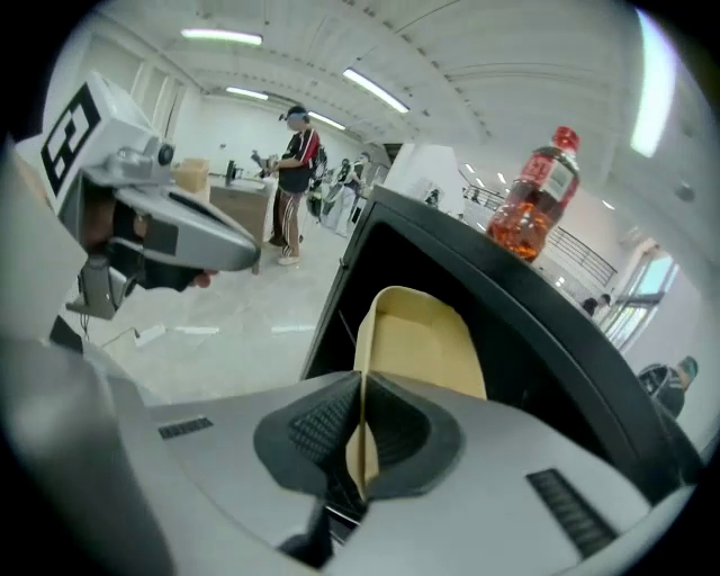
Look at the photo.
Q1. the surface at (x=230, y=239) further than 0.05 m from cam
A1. yes

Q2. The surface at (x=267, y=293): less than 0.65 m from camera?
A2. no

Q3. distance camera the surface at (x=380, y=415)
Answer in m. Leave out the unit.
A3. 0.09

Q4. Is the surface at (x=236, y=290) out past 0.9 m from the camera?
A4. yes

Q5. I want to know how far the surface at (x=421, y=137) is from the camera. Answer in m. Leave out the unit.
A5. 2.72

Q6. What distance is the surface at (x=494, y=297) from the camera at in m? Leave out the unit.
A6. 0.09

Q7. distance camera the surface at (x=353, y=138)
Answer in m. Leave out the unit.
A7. 3.68

